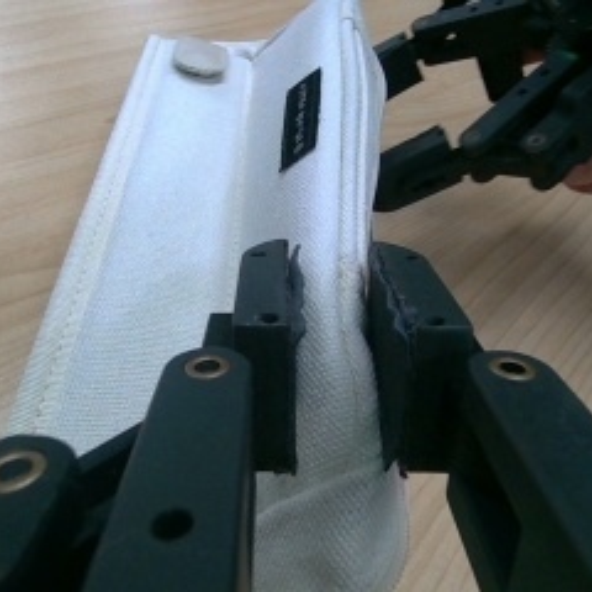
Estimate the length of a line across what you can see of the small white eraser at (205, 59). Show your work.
Physical span ≈ 2.4 cm
Edges: (176, 50), (225, 66)
Span in pixels = √((225 - 176)² + (66 - 50)²) = 52 px
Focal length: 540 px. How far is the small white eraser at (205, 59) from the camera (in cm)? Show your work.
Depth = focal length × physical span / span in pixels = 540 × 2.4 / 52 = 24.9 cm
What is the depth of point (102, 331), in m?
0.175
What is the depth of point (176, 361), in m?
0.078
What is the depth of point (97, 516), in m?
0.065
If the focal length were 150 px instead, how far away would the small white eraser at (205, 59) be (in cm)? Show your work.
Depth = focal length × physical span / span in pixels = 150 × 2.4 / 52 = 6.9 cm
